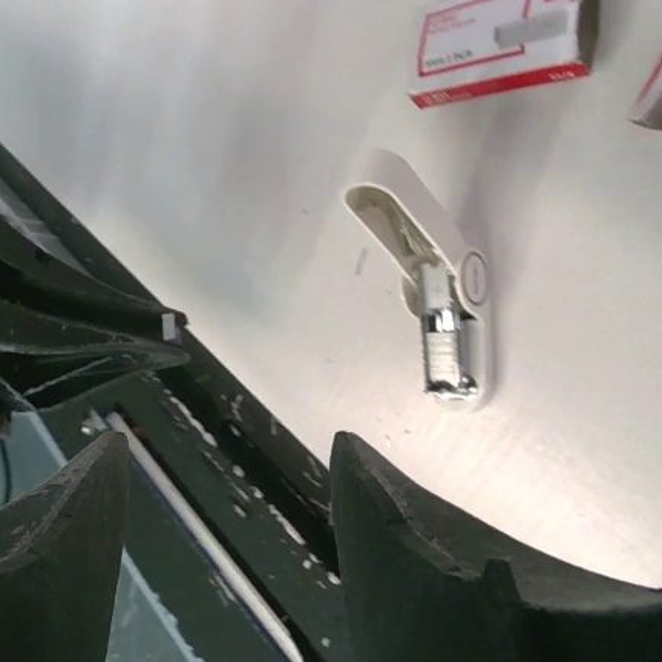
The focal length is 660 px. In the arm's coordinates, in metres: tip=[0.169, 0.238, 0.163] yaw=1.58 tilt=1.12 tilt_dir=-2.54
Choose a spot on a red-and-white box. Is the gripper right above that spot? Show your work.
Red-and-white box: at (495, 45)
Where the gripper would land: (535, 399)
Offset right in the image: about -0.010 m
Offset up in the image: about 0.132 m
Image right, in the arm's axes = (cos(yaw), sin(yaw)) = (cos(1.58), sin(1.58)) = (-0.009, 1.000)
Image up, in the arm's axes = (-sin(yaw), cos(yaw)) = (-1.000, -0.009)
Move = offset right * image right + offset up * image up = -0.010 * (-0.009, 1.000) + 0.132 * (-1.000, -0.009) = (-0.132, -0.011) m
New position = tip + move = (0.169, 0.238) + (-0.132, -0.011) = (0.037, 0.227) m
Distance to move = sqrt((-0.132)^2 + (-0.011)^2) = 0.132 m
Lined up (within 0.02 m)? 0.132 >= 0.02, so no
